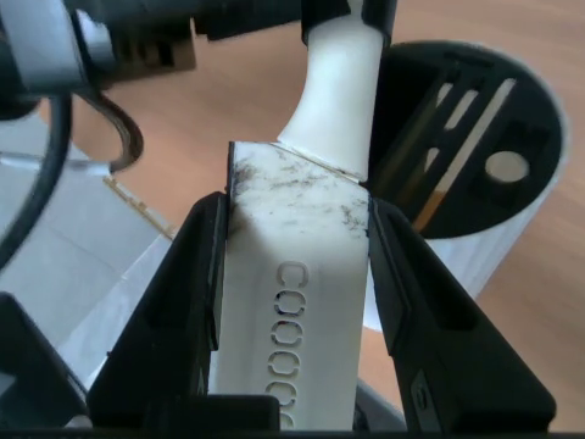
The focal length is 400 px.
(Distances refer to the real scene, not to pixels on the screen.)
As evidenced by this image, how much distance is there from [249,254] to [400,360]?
0.169 feet

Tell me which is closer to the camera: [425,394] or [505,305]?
[425,394]

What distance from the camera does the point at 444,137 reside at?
23.4 cm

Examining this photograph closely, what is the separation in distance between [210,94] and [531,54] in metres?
0.43

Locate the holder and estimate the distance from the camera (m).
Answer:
(488, 134), 0.228 m

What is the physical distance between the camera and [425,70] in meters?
0.26

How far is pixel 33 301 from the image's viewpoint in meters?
1.13

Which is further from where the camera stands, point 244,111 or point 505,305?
point 244,111

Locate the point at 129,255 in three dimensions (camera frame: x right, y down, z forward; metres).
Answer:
(-0.559, 0.123, 1.316)

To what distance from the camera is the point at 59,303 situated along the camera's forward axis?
3.896 ft

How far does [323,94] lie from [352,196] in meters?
0.03

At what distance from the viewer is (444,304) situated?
0.09m

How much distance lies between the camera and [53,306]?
1.18m

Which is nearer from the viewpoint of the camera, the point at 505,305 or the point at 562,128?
the point at 562,128

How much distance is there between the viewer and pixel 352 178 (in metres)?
0.12

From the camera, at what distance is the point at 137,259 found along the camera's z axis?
135.0cm

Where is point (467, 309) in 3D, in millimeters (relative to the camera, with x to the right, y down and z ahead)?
(37, 19, 87)

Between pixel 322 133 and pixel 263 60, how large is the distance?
21.12 inches
